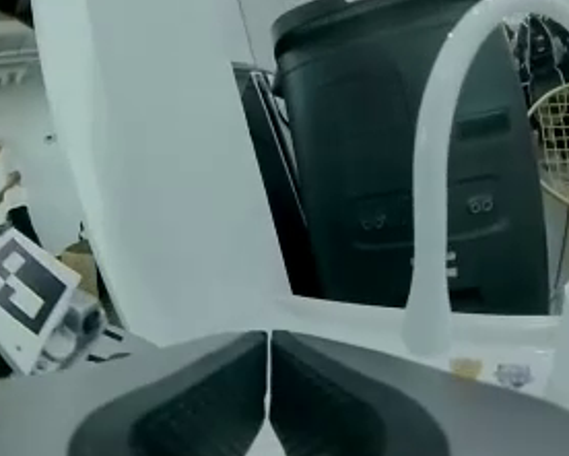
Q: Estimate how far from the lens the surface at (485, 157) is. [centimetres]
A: 55.8 centimetres.
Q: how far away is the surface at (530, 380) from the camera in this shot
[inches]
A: 11.0 inches.
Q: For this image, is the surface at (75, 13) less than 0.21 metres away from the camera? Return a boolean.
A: False
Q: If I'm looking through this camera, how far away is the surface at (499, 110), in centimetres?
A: 52.4 centimetres.
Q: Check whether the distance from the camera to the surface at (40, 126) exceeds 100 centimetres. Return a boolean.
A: True
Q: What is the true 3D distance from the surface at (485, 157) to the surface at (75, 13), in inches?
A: 29.2 inches.
